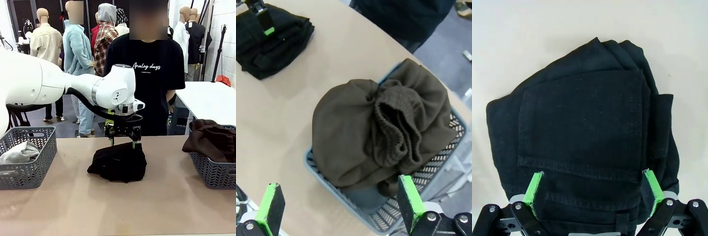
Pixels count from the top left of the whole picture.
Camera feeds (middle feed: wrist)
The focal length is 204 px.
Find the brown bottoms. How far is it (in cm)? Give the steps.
Position in the image: (378, 130)
Edge pixels: (339, 84), (419, 168)
Size in pixels = sqrt((419 - 339)**2 + (168 - 84)**2) = 116 px
Real size ~ 22.1 cm
Depth = focal length * real size / size in pixels = 204 * 22.1 / 116 = 38.9 cm
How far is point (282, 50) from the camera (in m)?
0.450
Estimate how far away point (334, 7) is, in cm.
57.1
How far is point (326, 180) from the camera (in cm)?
39.7
